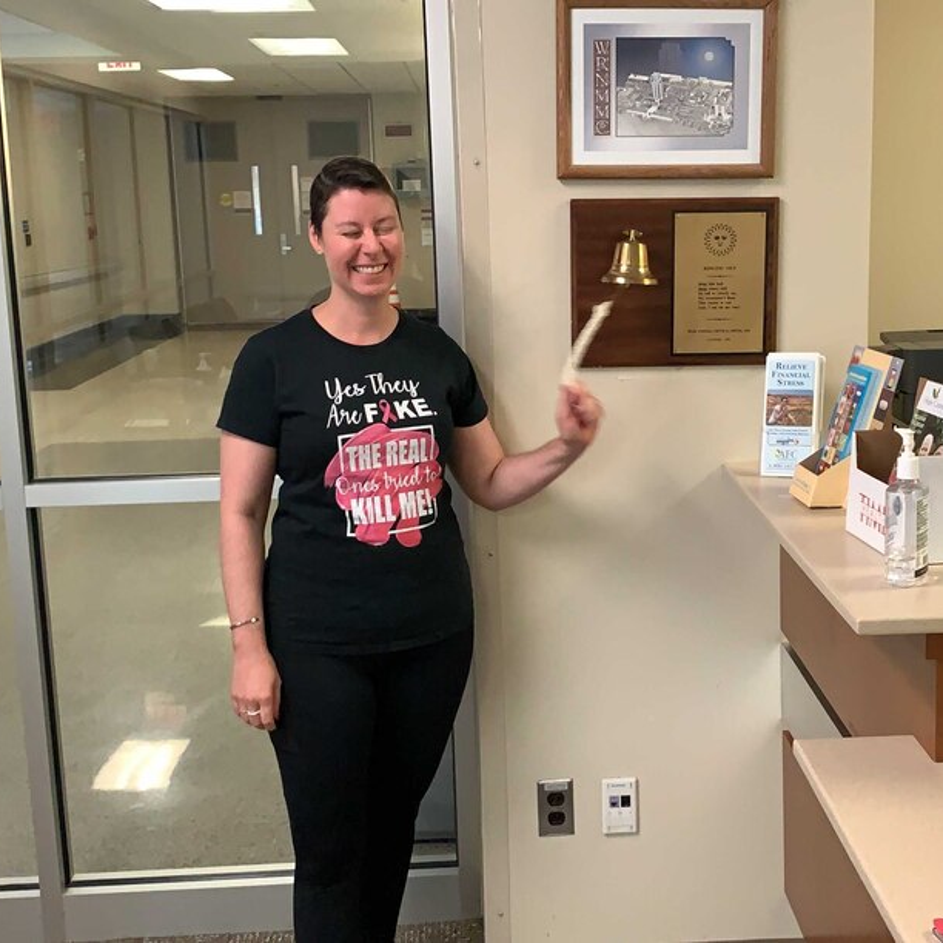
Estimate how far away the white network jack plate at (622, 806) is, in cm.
238.9
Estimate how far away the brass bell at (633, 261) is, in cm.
213.9
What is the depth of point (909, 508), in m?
1.570
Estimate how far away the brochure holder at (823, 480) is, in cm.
191.4
